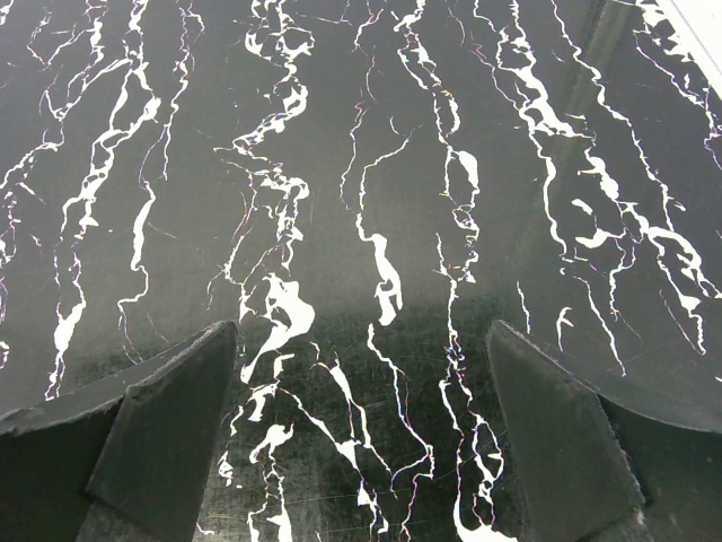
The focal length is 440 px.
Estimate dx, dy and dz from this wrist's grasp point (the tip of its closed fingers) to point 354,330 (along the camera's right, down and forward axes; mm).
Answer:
(-4, 8, 70)

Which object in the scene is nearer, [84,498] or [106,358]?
[84,498]

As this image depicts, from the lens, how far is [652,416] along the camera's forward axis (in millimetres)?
71

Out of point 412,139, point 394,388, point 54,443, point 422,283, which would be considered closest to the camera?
point 54,443

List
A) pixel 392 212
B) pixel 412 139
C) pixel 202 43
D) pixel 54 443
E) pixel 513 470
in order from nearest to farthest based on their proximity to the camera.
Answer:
pixel 54 443 → pixel 513 470 → pixel 392 212 → pixel 412 139 → pixel 202 43

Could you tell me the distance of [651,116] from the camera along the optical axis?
0.830ft

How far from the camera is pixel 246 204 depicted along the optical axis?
0.262m

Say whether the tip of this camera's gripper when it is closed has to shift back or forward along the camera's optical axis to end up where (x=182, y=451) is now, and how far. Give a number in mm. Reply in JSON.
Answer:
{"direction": "back", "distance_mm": 43}

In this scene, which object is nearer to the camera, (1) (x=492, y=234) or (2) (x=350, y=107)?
(1) (x=492, y=234)

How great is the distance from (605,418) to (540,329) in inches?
5.39

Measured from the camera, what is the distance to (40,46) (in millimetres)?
361

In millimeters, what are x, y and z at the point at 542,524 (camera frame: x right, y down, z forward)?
(43, 60, 105)

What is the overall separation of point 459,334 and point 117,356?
0.176 metres

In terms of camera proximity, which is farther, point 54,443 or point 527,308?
point 527,308

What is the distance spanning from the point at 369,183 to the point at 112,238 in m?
0.158

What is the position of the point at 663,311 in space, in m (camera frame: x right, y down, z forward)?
(0.140, 0.016, 0.205)

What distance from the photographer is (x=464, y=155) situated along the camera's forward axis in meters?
0.258

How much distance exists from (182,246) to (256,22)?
199 mm

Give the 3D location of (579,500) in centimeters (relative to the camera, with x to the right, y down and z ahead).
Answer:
(4.3, 4.5, 8.7)

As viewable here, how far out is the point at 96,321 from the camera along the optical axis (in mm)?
241

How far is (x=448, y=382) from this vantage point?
0.666 ft

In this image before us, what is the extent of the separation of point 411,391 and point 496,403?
0.126 feet

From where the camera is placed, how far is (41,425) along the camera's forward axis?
2.63 inches

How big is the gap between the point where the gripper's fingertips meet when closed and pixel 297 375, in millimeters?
77

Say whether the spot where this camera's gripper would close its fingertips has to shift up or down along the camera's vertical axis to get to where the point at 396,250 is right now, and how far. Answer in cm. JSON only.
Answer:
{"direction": "up", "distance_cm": 3.3}

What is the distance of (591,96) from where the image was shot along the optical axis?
10.44 inches

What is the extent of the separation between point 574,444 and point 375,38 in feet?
0.997
